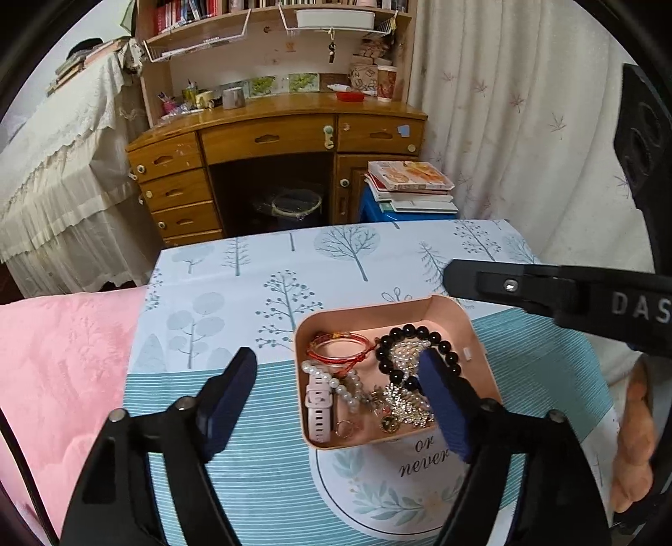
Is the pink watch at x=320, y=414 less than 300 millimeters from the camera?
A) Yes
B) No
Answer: A) Yes
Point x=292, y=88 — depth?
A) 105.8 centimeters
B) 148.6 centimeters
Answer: A) 105.8 centimeters
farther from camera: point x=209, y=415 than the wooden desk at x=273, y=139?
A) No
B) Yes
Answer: A) No
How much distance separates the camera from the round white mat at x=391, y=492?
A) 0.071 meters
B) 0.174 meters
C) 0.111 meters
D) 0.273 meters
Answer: B) 0.174 meters
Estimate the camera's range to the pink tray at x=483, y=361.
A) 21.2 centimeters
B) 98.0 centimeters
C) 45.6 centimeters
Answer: A) 21.2 centimeters
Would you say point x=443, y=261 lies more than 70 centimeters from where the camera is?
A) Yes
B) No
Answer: B) No
